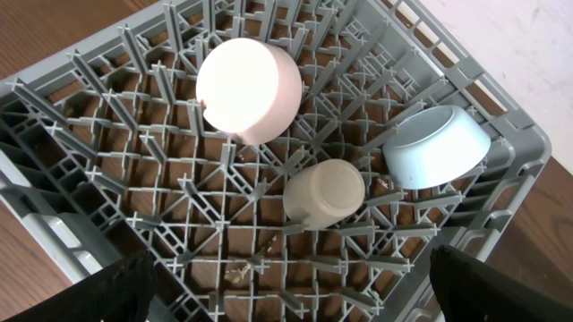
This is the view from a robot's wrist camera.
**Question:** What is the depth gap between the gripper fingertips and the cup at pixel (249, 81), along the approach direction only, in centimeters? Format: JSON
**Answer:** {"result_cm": 22.4}

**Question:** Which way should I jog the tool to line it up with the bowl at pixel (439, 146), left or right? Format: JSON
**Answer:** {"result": "right"}

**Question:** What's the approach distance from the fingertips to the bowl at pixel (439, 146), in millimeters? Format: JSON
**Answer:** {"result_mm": 205}

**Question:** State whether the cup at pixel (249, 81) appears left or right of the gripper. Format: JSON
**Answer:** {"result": "left"}

